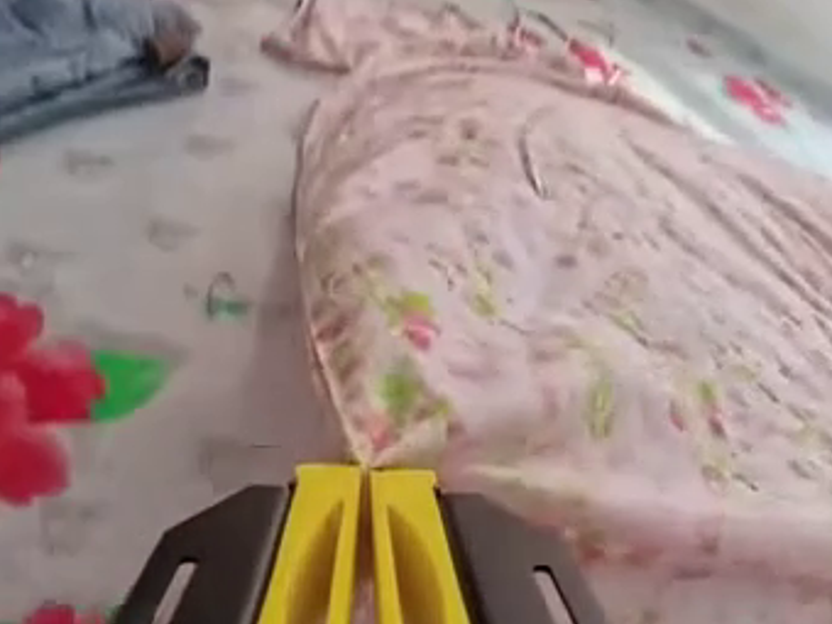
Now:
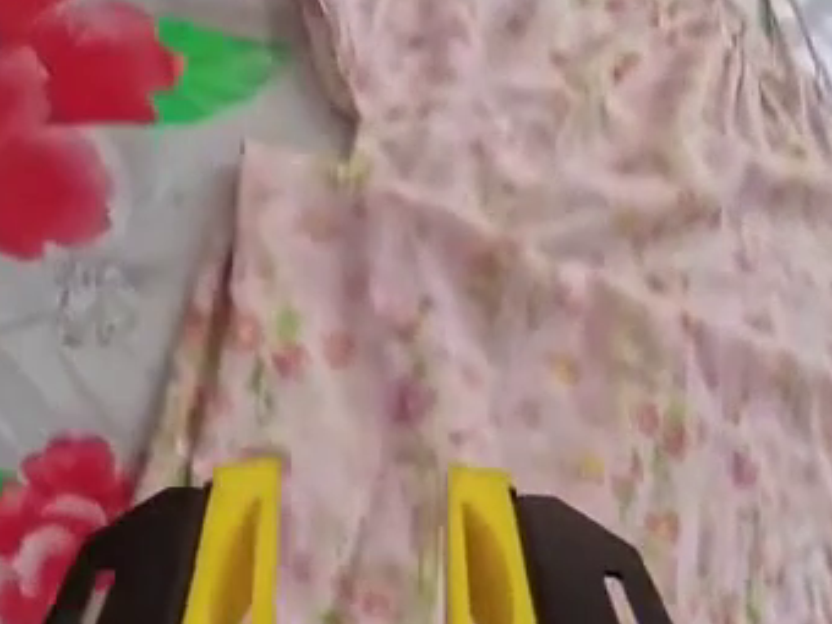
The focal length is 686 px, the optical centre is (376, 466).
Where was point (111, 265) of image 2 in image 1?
[72, 506]
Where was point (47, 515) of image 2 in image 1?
out of view
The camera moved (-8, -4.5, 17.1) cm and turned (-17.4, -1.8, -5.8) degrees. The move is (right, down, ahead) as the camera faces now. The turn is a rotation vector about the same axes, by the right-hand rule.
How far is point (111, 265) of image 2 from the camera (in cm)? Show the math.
Match in image 1: (72, 506)
Lens distortion: too large to triangulate
Depth by eye ~ 23.9 cm
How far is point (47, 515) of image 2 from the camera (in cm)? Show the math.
Match in image 1: out of view, so can't triangulate
Depth by eye ~ 21.5 cm
